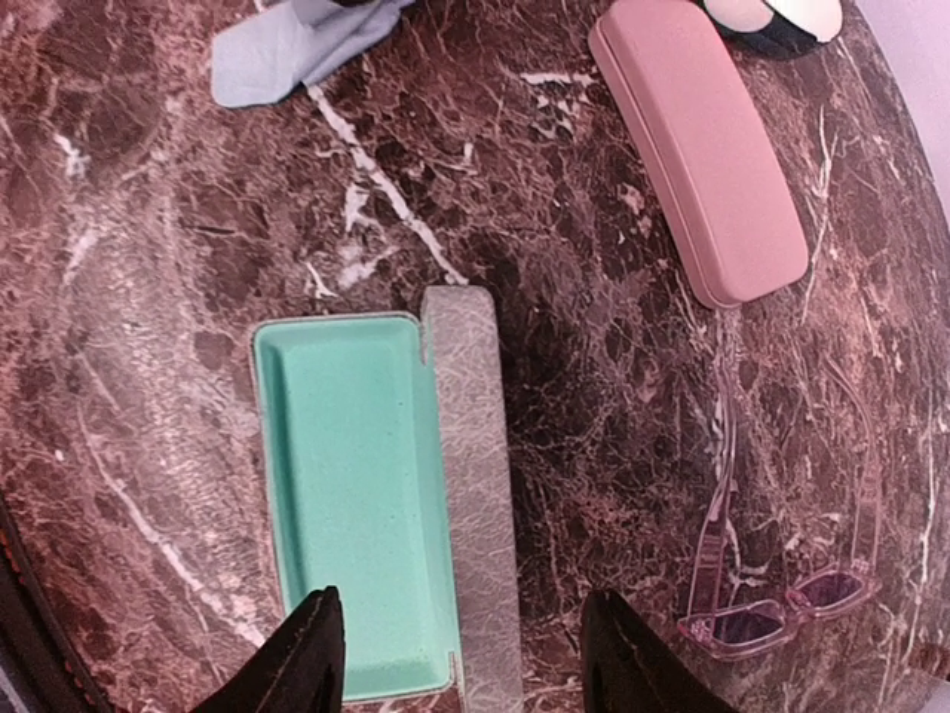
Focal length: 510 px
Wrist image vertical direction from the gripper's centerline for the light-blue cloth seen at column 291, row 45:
Up.
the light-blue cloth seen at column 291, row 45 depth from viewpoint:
0.19 metres.
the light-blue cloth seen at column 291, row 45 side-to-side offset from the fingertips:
0.08 metres left.
